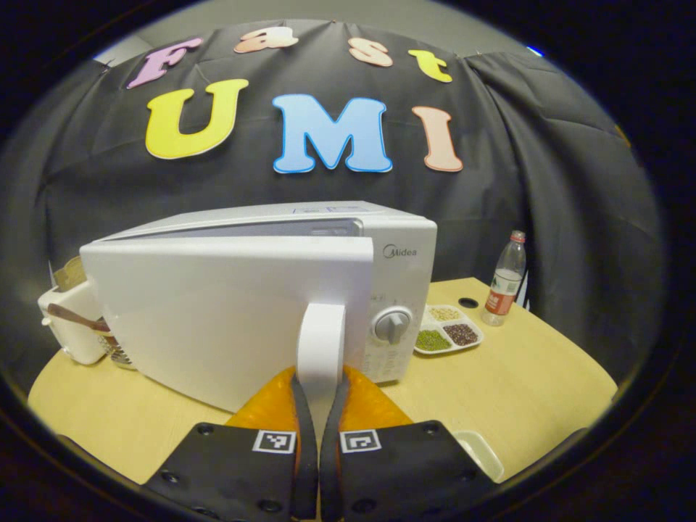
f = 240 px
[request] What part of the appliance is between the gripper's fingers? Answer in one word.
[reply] Handle
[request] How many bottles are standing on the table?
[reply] There is one bottle on the table.
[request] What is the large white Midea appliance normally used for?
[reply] Heating or cooking food
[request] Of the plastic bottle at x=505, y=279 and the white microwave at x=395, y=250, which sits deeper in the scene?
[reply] plastic bottle
